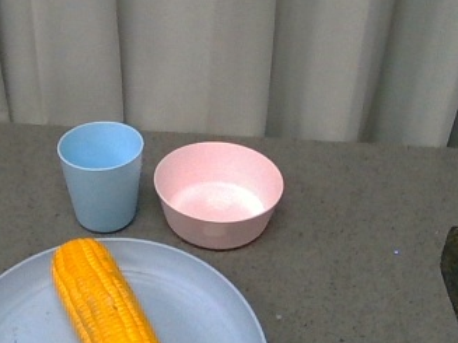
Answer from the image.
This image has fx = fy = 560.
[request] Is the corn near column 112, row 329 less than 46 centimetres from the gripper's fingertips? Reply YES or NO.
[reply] YES
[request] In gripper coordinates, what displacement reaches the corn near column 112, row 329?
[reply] left by 3.8 centimetres / down by 24.0 centimetres / forward by 17.4 centimetres
